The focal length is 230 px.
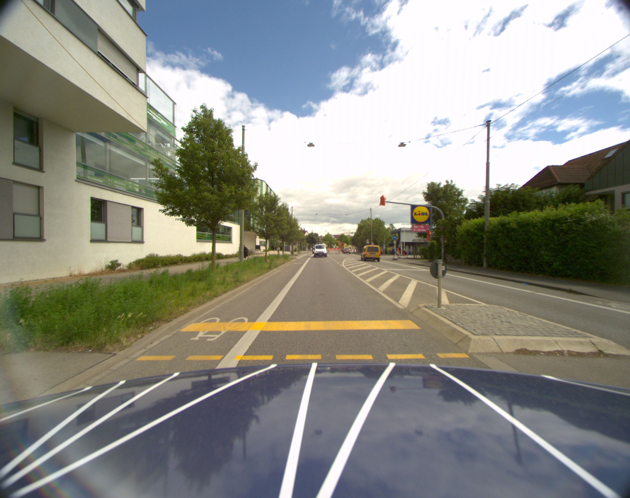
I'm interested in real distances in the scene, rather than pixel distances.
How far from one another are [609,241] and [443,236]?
11896 mm

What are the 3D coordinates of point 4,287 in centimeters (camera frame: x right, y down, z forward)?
(-1146, 141, 852)

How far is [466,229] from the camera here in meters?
17.4

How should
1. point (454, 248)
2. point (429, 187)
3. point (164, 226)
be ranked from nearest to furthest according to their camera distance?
point (164, 226), point (454, 248), point (429, 187)

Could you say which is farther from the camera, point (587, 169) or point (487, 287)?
point (587, 169)

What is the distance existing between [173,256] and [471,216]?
25036 millimetres

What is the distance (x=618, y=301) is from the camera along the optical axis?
7.19 m

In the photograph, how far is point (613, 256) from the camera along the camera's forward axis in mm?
8887

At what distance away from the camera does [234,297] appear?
7.71 m

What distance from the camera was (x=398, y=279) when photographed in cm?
1091

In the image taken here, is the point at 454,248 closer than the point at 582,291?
No

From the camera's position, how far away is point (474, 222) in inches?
648

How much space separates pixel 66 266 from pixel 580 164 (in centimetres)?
4052

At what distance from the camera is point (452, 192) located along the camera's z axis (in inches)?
1146

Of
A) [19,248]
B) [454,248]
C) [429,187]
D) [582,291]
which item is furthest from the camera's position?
[429,187]

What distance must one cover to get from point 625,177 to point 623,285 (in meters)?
14.1

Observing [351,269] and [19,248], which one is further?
[351,269]

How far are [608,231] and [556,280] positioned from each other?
8.58ft

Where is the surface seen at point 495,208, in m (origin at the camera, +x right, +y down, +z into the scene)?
(14.67, -3.24, 18.62)

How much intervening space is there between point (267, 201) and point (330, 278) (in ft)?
35.2

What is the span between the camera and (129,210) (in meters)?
14.1

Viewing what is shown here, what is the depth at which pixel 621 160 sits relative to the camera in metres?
16.4

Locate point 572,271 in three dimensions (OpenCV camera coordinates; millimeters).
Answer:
(11748, 1043, 10476)
